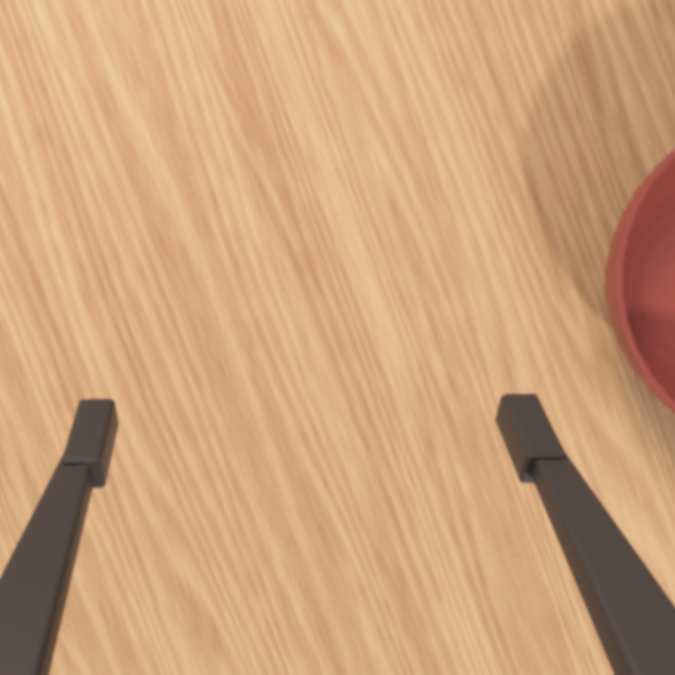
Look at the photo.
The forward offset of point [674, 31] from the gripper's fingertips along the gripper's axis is 300 mm.
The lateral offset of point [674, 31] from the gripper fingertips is 220 mm right.
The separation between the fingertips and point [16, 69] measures 318 mm.
